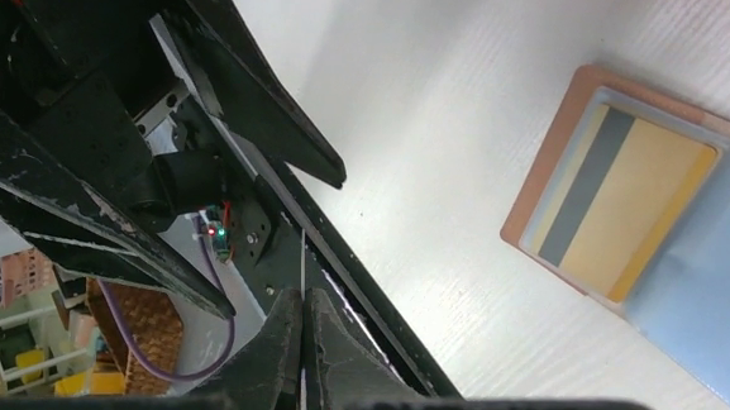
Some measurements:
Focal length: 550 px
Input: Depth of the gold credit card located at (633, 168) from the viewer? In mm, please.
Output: ~251 millimeters
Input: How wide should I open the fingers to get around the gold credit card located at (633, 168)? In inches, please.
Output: ~2.3 inches
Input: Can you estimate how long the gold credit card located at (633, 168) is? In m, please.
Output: ~0.085 meters
